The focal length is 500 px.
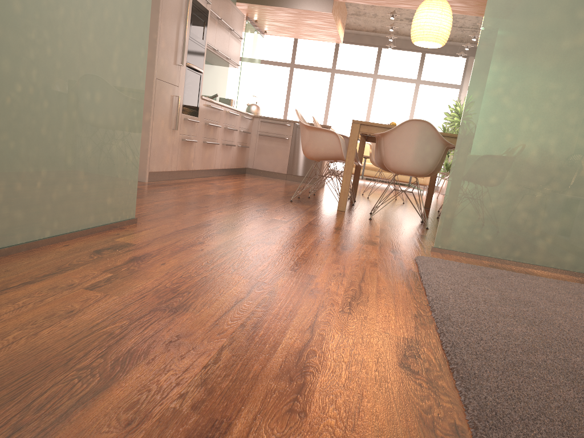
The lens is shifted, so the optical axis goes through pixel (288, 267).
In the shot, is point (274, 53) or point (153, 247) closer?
point (153, 247)

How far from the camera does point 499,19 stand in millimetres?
2810

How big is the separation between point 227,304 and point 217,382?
52 centimetres

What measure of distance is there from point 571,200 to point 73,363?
9.46 ft

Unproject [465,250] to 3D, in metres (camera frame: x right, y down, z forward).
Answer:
(1.09, -0.11, 3.10)

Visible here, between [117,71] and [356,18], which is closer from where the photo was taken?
[117,71]

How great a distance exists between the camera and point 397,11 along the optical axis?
391 inches

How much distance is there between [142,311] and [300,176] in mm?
6611

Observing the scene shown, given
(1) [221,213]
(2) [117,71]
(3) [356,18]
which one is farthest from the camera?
(3) [356,18]

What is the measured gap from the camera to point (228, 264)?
2.04 meters

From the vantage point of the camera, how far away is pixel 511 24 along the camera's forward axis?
280cm

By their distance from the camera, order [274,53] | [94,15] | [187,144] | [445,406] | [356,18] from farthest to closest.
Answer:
[274,53]
[356,18]
[187,144]
[94,15]
[445,406]

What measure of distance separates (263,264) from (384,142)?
8.34 ft

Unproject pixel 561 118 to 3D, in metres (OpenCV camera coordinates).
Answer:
(1.55, -0.85, 2.85)

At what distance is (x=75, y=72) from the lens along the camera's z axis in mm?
1896

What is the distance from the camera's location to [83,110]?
6.53ft

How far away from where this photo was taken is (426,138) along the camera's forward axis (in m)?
4.07

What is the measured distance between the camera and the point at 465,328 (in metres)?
1.60

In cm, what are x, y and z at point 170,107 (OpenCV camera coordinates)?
(-111, -152, 477)

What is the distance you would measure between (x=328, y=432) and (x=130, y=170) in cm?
191

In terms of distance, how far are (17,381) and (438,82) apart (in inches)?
492

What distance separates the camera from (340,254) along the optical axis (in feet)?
8.53

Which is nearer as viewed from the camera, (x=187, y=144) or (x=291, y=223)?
(x=291, y=223)
